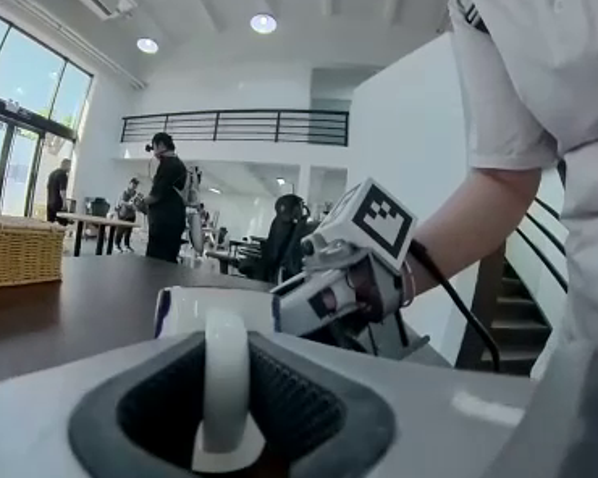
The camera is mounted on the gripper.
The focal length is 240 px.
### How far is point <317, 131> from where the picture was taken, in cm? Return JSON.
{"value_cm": 475}

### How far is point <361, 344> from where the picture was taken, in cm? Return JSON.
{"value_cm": 22}

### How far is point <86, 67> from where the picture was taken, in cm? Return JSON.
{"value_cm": 326}

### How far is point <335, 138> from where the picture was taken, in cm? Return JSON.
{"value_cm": 474}

